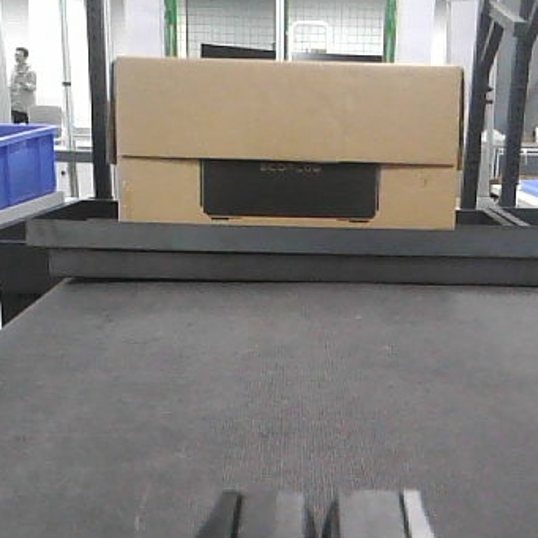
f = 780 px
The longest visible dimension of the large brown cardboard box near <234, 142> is 44 cm.
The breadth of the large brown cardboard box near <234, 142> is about 20 cm.
